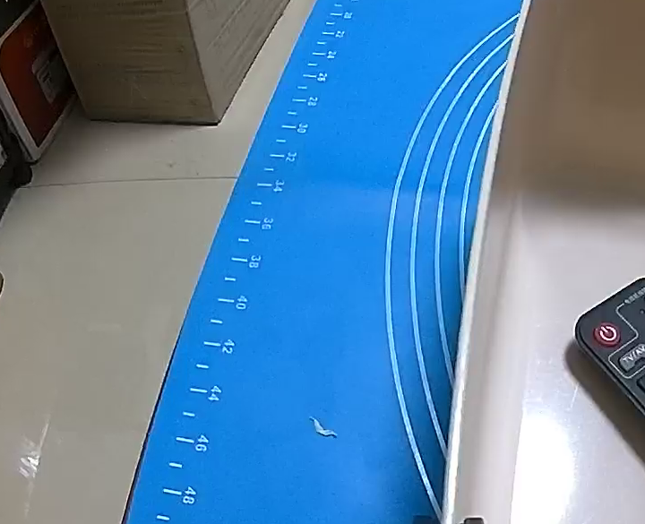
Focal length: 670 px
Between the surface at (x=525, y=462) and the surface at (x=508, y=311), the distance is 6.0 cm.
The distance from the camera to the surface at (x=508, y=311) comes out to 25.1 cm.
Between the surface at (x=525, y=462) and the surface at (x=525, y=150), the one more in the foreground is the surface at (x=525, y=462).
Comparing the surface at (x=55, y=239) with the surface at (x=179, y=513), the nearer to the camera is the surface at (x=179, y=513).
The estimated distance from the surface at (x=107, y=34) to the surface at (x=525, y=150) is 84.3 cm.
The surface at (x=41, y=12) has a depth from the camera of 95.2 cm.
